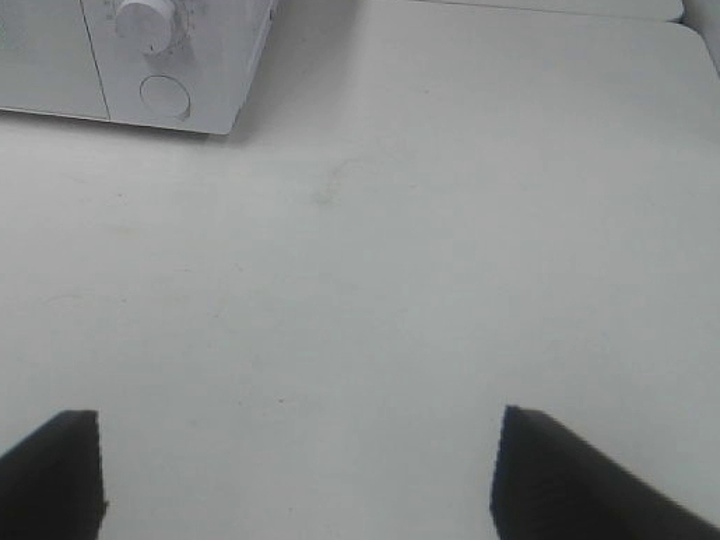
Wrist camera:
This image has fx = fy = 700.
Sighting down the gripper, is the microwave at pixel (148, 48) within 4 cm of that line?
No
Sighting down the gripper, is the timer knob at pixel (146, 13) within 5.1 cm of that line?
No
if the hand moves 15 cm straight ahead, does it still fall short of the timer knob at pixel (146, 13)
Yes
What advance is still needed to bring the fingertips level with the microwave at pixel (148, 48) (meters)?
0.378 m
